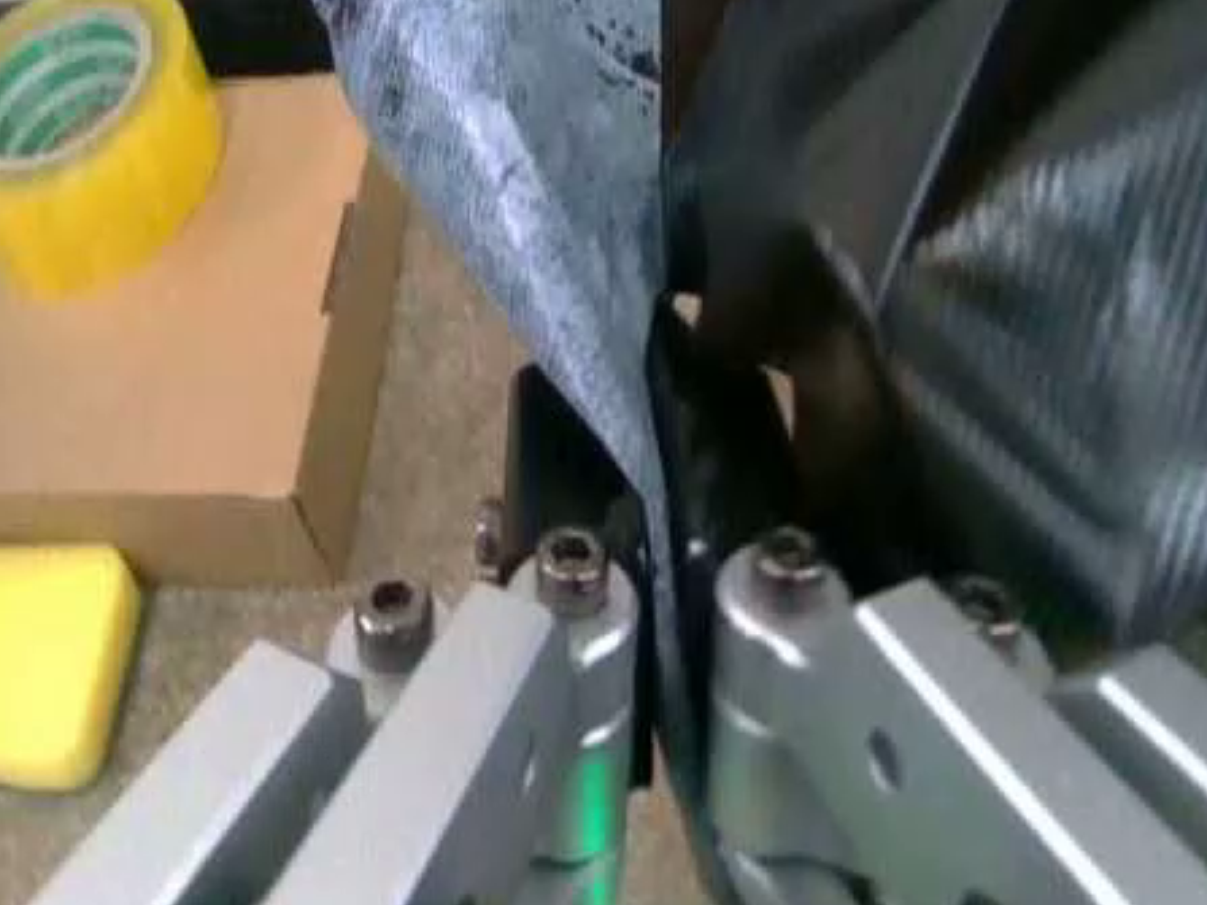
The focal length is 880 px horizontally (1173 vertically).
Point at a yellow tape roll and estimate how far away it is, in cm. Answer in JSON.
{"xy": [60, 171], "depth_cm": 39.0}
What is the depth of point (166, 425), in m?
0.371
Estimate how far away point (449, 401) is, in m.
0.419
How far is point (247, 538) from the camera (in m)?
0.371
